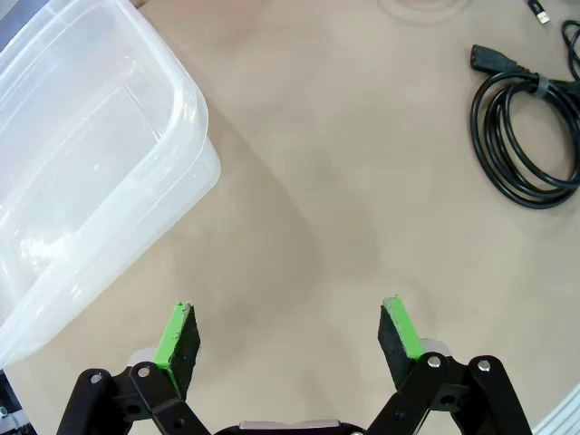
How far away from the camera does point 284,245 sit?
0.807ft

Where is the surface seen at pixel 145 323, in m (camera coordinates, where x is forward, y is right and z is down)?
(0.252, -0.121, 0.084)

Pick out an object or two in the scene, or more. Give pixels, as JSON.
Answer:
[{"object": "clear plastic bin", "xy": [195, 109]}]

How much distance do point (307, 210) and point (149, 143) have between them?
146 millimetres

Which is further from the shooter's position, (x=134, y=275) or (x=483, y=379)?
(x=134, y=275)

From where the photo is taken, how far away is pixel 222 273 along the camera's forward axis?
24.9 cm

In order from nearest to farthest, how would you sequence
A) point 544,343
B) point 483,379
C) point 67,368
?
1. point 483,379
2. point 544,343
3. point 67,368

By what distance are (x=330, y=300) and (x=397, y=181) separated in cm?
10.3

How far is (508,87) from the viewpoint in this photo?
225 mm

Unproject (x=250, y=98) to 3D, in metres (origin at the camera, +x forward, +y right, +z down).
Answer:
(0.263, -0.032, -0.106)

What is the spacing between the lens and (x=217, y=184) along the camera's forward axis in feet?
0.84

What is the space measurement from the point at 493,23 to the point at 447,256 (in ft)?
0.82

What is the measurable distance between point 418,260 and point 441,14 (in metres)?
0.24

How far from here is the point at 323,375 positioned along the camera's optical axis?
232 millimetres

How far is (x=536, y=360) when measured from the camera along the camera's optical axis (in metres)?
0.21

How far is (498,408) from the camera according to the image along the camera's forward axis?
7.1 centimetres

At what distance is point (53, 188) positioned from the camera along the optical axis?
0.27 meters

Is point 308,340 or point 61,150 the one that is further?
point 61,150
